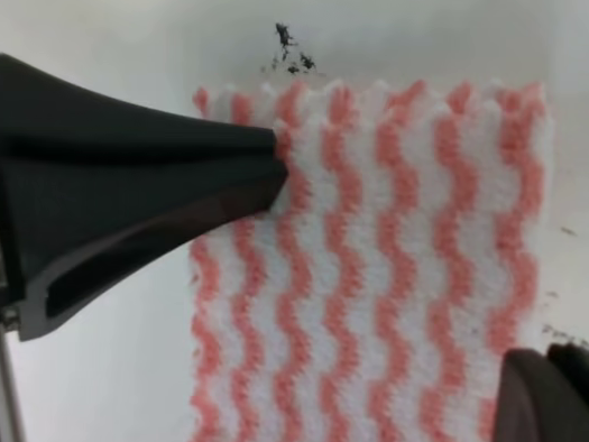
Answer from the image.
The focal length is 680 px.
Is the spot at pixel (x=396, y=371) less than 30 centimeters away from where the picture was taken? Yes
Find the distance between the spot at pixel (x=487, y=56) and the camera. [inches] About 6.8 inches.
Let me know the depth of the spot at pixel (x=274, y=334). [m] It's 0.170 meters away.
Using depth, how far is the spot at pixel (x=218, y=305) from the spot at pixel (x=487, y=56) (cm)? Approximately 9.2 centimeters.
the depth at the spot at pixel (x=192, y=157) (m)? 0.149 meters or so.
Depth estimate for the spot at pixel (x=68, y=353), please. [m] The depth is 0.223 meters.
